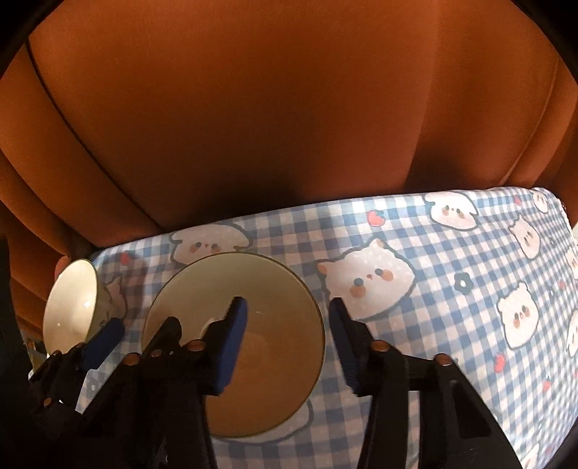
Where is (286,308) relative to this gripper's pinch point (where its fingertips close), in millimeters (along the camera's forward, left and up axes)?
(17, 2, -5)

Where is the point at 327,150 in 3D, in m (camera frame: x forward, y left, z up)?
(0.211, -0.041, 0.100)

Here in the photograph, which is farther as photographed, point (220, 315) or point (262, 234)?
point (262, 234)

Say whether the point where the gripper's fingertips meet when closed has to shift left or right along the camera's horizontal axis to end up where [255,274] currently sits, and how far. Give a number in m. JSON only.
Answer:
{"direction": "left", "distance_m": 0.024}

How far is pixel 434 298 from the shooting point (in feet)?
0.63

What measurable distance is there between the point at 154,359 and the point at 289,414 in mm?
76

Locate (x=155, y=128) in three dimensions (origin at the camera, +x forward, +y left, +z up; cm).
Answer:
(15.1, 11.6, 10.6)

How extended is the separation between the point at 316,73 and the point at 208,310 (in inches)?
8.23

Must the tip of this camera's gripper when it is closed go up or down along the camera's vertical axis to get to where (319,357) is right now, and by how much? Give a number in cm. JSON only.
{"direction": "down", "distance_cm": 2.5}

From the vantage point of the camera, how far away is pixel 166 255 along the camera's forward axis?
252mm

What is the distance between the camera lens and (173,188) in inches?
8.59

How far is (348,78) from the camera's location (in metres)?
0.14

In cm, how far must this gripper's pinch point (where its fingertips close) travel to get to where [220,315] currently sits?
6.9

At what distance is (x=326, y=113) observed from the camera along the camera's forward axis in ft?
0.56

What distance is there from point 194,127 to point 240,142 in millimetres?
47

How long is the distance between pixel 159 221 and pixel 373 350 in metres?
0.28

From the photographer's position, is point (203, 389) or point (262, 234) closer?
point (203, 389)

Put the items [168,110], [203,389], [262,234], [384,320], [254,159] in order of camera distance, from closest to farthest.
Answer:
[203,389], [168,110], [384,320], [254,159], [262,234]

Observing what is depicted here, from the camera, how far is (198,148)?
0.18m

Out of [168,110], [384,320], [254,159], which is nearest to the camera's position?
[168,110]

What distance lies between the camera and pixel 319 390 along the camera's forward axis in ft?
0.52

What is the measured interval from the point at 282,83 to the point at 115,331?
0.24 m

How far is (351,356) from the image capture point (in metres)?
0.08

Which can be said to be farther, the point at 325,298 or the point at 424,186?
the point at 424,186

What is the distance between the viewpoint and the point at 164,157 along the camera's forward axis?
18.1cm

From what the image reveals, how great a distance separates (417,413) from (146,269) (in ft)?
1.11

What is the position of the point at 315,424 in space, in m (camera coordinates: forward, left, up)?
(0.141, -0.023, -0.147)
